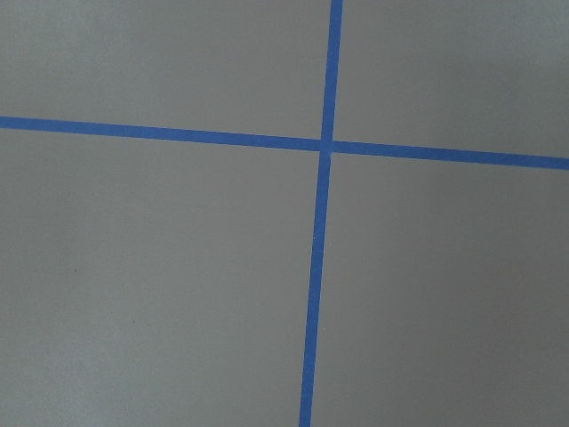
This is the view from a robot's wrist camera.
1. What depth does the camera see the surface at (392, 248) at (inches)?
13.9 inches
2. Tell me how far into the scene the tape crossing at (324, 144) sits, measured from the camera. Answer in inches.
13.9 inches
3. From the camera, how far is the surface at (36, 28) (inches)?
13.9 inches
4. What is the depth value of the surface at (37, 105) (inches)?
14.0 inches
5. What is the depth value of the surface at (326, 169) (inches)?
13.9 inches
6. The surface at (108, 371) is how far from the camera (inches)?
14.2 inches
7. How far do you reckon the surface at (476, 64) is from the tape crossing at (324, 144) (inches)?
5.7 inches
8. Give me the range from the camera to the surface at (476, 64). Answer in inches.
13.7 inches
